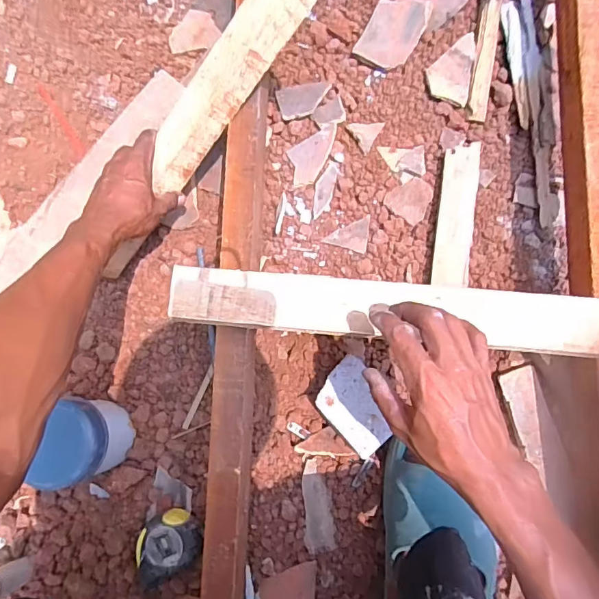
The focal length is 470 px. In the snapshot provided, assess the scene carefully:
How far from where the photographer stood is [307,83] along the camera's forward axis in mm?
674

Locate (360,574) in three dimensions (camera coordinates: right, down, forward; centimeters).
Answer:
(7.1, 32.0, 52.9)

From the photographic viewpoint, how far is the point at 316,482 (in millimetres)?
559

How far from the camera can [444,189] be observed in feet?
2.003

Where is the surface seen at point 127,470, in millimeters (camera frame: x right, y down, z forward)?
(-215, 214, 577)

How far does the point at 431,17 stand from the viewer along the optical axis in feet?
2.216

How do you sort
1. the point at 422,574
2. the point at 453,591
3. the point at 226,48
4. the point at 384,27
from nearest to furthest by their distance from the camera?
1. the point at 453,591
2. the point at 422,574
3. the point at 226,48
4. the point at 384,27

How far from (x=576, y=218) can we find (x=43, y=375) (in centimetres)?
54.3

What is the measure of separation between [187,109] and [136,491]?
1.519 feet

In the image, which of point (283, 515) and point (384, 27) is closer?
point (283, 515)

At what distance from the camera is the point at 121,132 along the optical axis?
631 mm

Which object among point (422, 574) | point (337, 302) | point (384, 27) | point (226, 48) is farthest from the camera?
point (384, 27)

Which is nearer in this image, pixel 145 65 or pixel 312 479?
pixel 312 479

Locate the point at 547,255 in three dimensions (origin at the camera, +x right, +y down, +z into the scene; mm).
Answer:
(320, -56, 604)

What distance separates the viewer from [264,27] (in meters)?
0.496

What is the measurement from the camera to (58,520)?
567 mm

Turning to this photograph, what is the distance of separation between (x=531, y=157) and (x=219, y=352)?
477 millimetres

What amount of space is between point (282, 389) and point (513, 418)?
277 millimetres

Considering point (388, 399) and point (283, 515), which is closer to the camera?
point (388, 399)

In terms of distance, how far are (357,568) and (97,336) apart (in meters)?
0.443

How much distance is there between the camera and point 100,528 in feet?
1.860

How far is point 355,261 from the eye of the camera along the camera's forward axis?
62.4cm

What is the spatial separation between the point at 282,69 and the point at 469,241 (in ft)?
1.192
